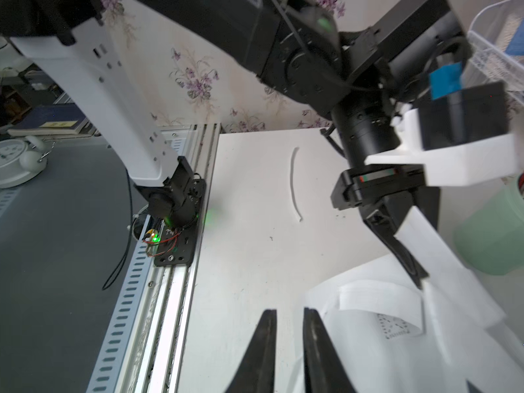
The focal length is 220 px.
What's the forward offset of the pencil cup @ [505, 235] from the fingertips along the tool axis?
Roughly 22.3 centimeters.
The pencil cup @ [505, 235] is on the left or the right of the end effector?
Looks like right.
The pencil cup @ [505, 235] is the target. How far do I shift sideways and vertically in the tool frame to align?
It's 34.2 centimeters right and 11.9 centimeters down.
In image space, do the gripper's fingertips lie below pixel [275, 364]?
No.
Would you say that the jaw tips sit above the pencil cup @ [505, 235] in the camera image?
No.
